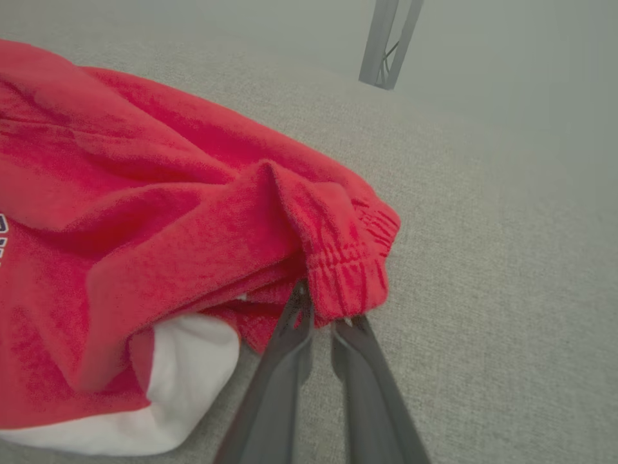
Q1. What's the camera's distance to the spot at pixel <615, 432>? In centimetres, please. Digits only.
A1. 13.2

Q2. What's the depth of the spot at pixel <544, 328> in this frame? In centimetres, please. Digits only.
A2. 16.0

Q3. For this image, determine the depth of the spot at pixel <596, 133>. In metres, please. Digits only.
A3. 0.533

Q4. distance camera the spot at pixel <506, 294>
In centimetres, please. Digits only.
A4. 17.0

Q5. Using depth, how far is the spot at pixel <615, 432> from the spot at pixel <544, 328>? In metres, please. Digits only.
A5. 0.051

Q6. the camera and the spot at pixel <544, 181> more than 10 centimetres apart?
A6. yes

